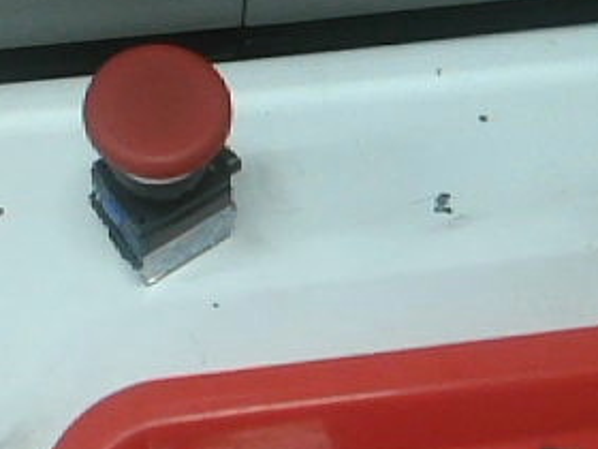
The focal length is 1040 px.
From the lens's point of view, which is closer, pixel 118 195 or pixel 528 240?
pixel 118 195

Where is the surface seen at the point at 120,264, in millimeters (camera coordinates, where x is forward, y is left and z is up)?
(325, 56, -12)

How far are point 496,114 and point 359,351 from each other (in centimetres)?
9.9

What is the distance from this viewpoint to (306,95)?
0.359 metres

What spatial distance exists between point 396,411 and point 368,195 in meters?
0.082

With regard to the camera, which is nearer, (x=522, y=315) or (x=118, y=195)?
(x=118, y=195)

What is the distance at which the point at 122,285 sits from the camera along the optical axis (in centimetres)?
32.2

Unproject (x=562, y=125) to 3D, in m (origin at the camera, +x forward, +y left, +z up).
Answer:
(0.360, -0.088, 0.033)

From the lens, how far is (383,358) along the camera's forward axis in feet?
0.938

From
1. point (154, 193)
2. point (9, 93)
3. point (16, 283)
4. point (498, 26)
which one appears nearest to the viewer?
point (154, 193)

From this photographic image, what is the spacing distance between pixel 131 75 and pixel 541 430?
154 mm

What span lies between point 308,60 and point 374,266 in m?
0.080

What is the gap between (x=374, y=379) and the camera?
28.3 cm

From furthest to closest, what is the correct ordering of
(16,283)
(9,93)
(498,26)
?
1. (498,26)
2. (9,93)
3. (16,283)

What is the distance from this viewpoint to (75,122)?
347mm

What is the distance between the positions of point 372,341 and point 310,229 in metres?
0.042

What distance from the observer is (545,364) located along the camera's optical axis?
0.948 feet

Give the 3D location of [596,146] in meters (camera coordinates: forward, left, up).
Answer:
(0.357, -0.099, 0.026)

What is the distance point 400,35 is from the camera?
372 millimetres

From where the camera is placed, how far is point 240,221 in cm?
33.5

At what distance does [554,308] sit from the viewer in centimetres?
32.9

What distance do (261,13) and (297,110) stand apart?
34 millimetres
